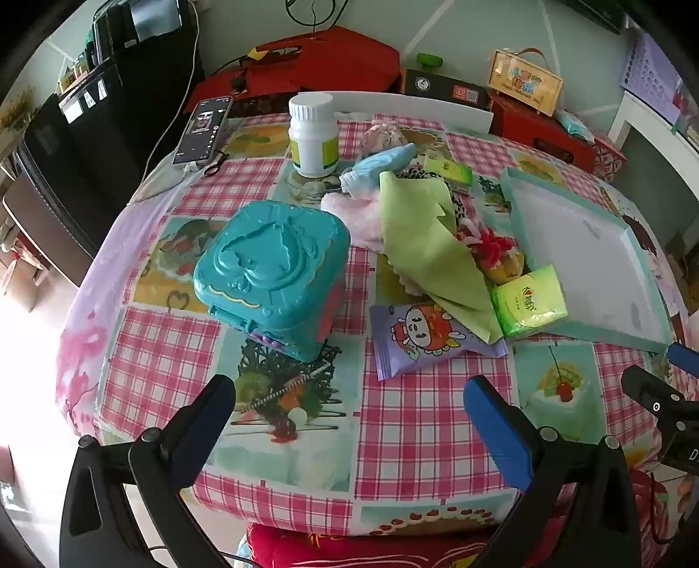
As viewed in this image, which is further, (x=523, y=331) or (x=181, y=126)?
(x=181, y=126)

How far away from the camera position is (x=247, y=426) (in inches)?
6.65

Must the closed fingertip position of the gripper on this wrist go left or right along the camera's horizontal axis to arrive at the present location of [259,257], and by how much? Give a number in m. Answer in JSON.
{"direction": "left", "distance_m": 0.047}

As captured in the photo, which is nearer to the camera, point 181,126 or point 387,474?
point 387,474

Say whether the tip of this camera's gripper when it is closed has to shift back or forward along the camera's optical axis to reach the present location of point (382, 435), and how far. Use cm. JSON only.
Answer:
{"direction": "forward", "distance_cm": 3.6}

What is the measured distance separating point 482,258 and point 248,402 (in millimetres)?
222

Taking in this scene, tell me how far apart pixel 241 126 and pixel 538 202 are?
20.04 inches

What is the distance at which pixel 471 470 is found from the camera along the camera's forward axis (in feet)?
0.481

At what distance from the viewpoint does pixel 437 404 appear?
0.177 m

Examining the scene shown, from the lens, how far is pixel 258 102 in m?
0.525

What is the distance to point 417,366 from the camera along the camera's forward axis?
181mm

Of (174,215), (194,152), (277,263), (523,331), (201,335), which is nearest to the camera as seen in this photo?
(277,263)

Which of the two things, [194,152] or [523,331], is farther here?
[194,152]

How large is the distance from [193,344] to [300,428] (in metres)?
0.116

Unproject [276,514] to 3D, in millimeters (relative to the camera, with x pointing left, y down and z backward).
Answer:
(50, 147, -137)

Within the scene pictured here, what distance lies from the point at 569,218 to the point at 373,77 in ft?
1.400

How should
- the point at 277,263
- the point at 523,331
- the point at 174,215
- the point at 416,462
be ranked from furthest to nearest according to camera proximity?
the point at 174,215, the point at 523,331, the point at 416,462, the point at 277,263

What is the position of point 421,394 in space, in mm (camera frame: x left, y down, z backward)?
(-53, 68, -182)

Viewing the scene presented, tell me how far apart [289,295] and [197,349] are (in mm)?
130

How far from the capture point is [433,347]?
17.9 centimetres

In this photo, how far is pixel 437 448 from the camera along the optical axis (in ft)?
0.519

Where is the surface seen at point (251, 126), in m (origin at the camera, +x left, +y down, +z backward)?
(0.175, -0.314, -0.388)

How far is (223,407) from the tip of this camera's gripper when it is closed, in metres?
0.063

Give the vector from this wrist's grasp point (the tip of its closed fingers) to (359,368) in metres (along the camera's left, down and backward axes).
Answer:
(-0.008, 0.016, -0.064)

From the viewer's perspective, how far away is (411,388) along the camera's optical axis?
185mm

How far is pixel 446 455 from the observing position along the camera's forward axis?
0.155 meters

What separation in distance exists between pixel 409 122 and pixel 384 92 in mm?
105
